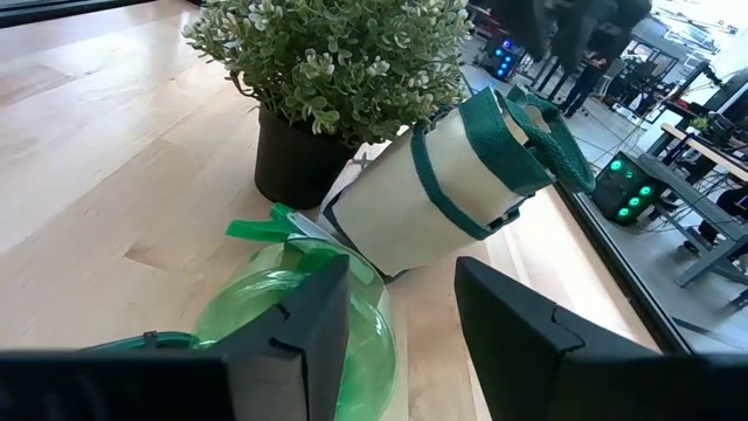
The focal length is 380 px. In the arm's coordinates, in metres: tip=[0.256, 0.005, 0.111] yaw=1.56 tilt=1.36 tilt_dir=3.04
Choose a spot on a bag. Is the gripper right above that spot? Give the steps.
Bag: at (450, 192)
Where the gripper would land: below the picture
Error right in the picture: about 0.039 m
Error up in the picture: about 0.093 m
Picture right, in the arm's axes = (cos(yaw), sin(yaw)) = (cos(1.56), sin(1.56)) = (0.011, 1.000)
Picture up, in the arm's axes = (-sin(yaw), cos(yaw)) = (-1.000, 0.011)
Move = error right * picture right + error up * picture up = 0.039 * (0.011, 1.000) + 0.093 * (-1.000, 0.011) = (-0.093, 0.040) m
Goal = tip + move = (0.256, 0.005) + (-0.093, 0.040) = (0.163, 0.045) m
Distance to move = sqrt((-0.093)^2 + 0.040^2) = 0.101 m
Lined up (within 0.02 m)? 0.101 >= 0.02, so no
